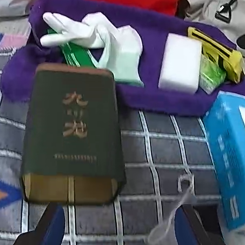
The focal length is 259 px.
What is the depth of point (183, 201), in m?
0.260
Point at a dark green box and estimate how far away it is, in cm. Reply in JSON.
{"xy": [73, 138], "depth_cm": 19.5}
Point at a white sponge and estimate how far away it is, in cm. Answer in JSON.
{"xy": [180, 62], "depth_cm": 32.7}
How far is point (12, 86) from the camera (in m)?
0.256
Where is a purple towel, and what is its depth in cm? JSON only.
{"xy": [158, 29], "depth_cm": 42.8}
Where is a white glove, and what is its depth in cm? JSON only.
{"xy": [78, 29], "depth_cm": 32.6}
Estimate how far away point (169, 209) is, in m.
0.251
